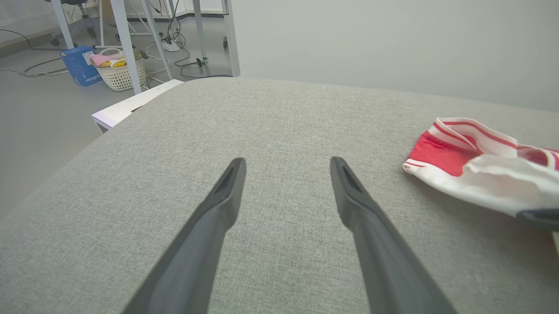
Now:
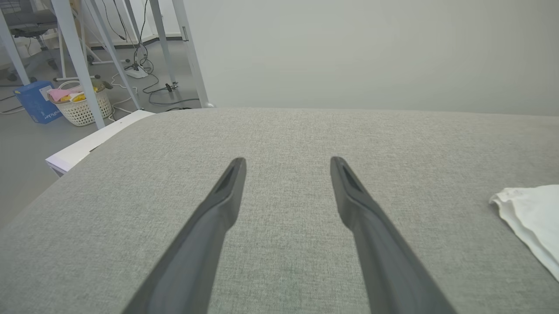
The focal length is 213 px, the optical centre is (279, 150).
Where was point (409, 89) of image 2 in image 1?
[438, 78]
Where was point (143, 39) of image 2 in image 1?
[177, 14]
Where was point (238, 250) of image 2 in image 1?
[273, 180]
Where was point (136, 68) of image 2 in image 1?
[169, 41]
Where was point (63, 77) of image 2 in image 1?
[102, 45]
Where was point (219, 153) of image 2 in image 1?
[256, 112]
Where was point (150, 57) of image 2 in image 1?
[182, 32]
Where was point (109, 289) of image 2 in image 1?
[172, 196]
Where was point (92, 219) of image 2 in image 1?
[154, 150]
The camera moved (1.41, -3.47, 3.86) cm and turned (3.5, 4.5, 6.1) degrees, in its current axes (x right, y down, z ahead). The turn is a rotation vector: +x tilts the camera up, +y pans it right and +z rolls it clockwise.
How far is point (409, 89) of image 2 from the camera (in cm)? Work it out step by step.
Same point in image 1: (438, 78)
Lens distortion: small
With the camera's turn undone = (438, 78) rotated by (-3.5, -4.5, -6.1) degrees = (403, 81)
Shift in y = 81 - 89 = -8 px, too small to triangulate
Depth ≈ 51.9 cm
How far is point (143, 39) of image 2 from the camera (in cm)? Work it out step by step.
Same point in image 1: (177, 14)
Lens distortion: small
With the camera's turn undone = (177, 14) rotated by (-3.5, -4.5, -6.1) degrees = (146, 39)
Shift in x = 146 - 143 = 3 px, too small to triangulate
Depth ≈ 232.7 cm
